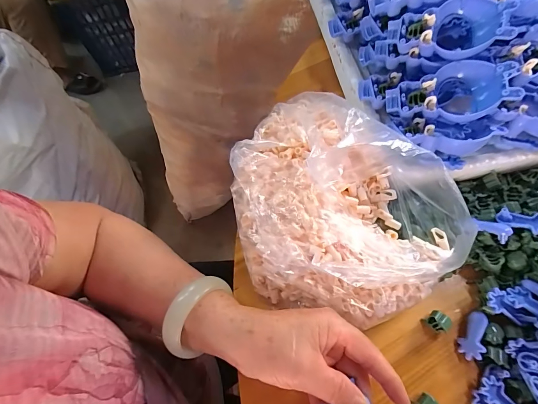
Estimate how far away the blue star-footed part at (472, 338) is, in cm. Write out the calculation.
Opposite edges: (474, 311), (470, 360)
Physical size ≈ 4.2 cm
Apparent size = √((474 - 470)² + (360 - 311)²) = 49 px
Focal length ≈ 310 px
Distance from the camera = focal length × physical size / apparent size = 310 × 4.2 / 49 = 26.6 cm
